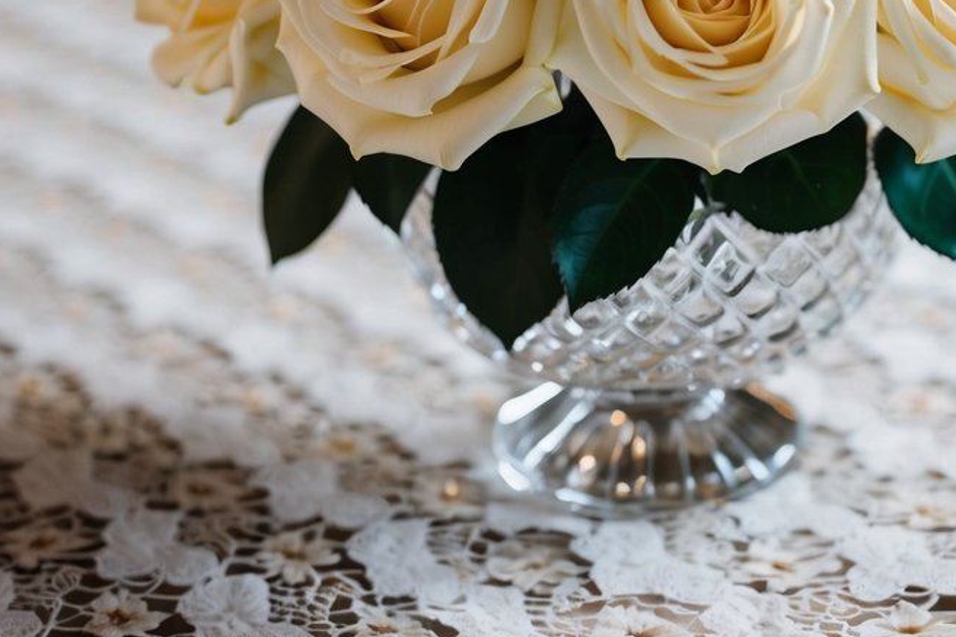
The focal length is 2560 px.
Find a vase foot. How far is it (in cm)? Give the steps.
Location: (643, 443)
Opposite edges: (494, 448), (799, 443)
Span in pixels = √((799 − 494)² + (448 − 443)²) = 305 px
Real span ≈ 9.2 cm
Distance = focal length × real span / span in pixels = 2560 × 9.2 / 305 = 77.2 cm
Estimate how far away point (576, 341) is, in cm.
73.5
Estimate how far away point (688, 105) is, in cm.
64.2
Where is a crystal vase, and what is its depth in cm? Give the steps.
Location: (672, 360)
Opposite edges: (494, 432), (891, 258)
Span in pixels = √((891 − 494)² + (432 − 258)²) = 433 px
Real span ≈ 12.8 cm
Distance = focal length × real span / span in pixels = 2560 × 12.8 / 433 = 75.7 cm
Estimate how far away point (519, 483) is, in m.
0.77
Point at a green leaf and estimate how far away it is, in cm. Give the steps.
Location: (509, 220)
Opposite edges: (480, 319), (569, 99)
Span in pixels = √((569 − 480)² + (319 − 99)²) = 237 px
Real span ≈ 6.5 cm
Distance = focal length × real span / span in pixels = 2560 × 6.5 / 237 = 70.2 cm
